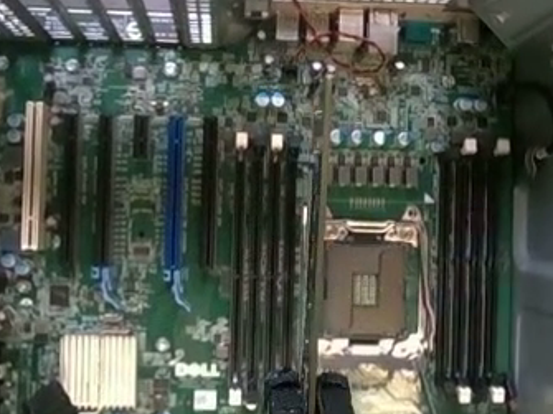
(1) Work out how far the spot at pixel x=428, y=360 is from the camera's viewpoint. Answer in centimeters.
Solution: About 39.5 centimeters from the camera.
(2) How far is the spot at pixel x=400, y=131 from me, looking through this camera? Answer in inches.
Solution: Somewhere near 15.7 inches.
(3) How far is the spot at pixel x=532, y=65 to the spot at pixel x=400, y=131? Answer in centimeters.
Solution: About 8.4 centimeters apart.
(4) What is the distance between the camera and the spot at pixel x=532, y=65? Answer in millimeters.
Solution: 385 millimeters, roughly.
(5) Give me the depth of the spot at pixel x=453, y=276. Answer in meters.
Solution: Its depth is about 0.398 meters.
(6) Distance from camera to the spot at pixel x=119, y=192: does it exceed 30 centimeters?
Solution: yes
